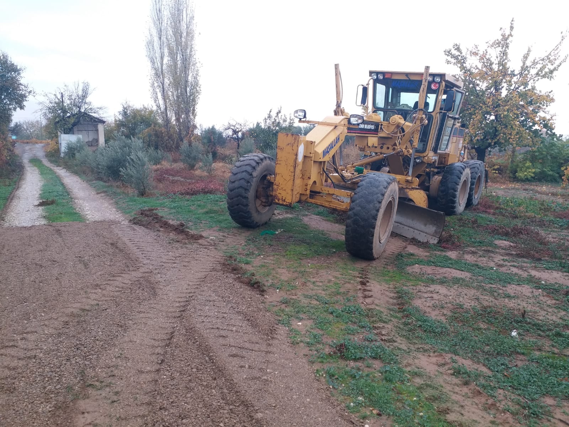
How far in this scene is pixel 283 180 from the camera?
6266 mm

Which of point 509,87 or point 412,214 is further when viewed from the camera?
point 509,87

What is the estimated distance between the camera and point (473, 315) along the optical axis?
14.6ft

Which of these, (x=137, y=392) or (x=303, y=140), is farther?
(x=303, y=140)

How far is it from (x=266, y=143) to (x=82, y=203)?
30.1 ft

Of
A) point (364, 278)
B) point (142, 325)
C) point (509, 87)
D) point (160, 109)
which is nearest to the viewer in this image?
point (142, 325)

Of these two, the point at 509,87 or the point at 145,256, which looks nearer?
the point at 145,256

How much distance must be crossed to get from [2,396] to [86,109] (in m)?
38.3

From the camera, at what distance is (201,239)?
22.7 feet

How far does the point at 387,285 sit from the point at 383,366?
6.46 feet

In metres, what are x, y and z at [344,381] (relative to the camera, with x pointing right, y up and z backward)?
(0.47, -1.33, -3.17)

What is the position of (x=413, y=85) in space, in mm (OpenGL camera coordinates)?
(2727, 2697, -8445)

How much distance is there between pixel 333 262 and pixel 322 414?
328 cm

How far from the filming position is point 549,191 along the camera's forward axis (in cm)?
1527

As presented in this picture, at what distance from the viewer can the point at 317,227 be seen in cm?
815

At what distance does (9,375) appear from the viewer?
9.92ft

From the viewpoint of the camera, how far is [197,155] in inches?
739

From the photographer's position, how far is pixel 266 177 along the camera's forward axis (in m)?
7.16

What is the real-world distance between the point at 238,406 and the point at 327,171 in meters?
5.07

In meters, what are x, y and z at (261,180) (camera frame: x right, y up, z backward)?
(-0.41, 0.59, -7.10)

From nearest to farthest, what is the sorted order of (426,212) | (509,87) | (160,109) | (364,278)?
(364,278), (426,212), (509,87), (160,109)

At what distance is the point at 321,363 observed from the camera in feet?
11.2

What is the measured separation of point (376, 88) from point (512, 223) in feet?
14.4
